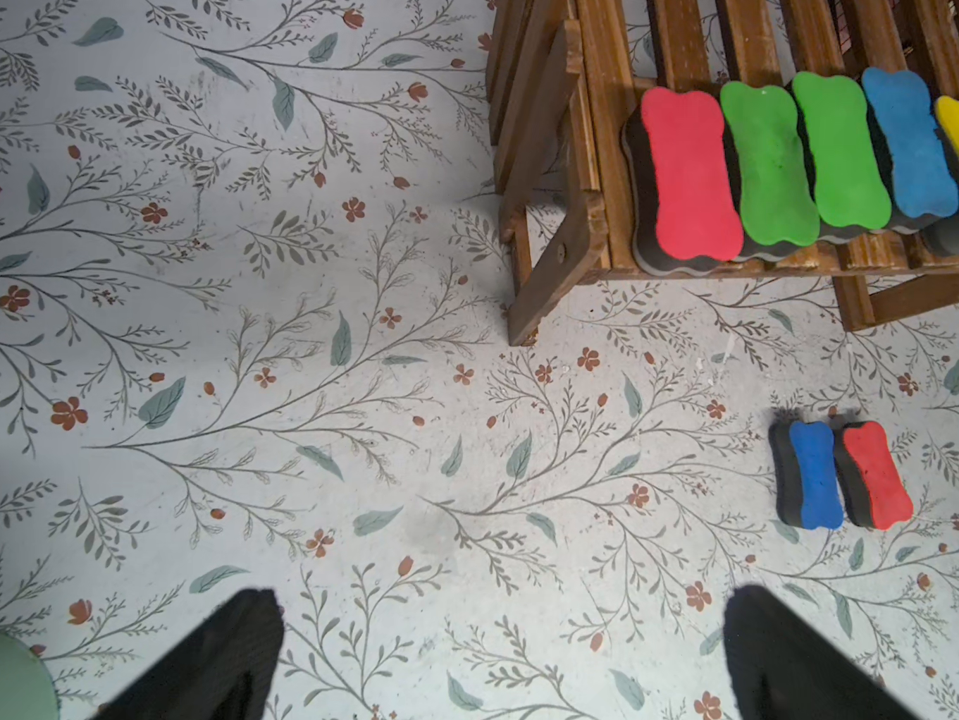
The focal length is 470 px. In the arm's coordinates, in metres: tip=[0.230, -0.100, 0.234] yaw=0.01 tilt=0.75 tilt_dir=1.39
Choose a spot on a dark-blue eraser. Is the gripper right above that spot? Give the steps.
Dark-blue eraser: at (814, 478)
Going straight down, the gripper lands at: (434, 520)
Offset right in the image ≈ 0.262 m
Offset up in the image ≈ 0.024 m
Image right, in the arm's axes = (cos(yaw), sin(yaw)) = (cos(0.01), sin(0.01)) = (1.000, 0.010)
Image up, in the arm's axes = (-sin(yaw), cos(yaw)) = (-0.010, 1.000)
Move = offset right × image right + offset up × image up = 0.262 × (1.000, 0.010) + 0.024 × (-0.010, 1.000) = (0.262, 0.027) m
Target = tip + move = (0.230, -0.100) + (0.262, 0.027) = (0.492, -0.073) m
Length of the move = √(0.262² + 0.027²) = 0.263 m
Lined up (within 0.02 m)? 0.263 ≥ 0.02, so no
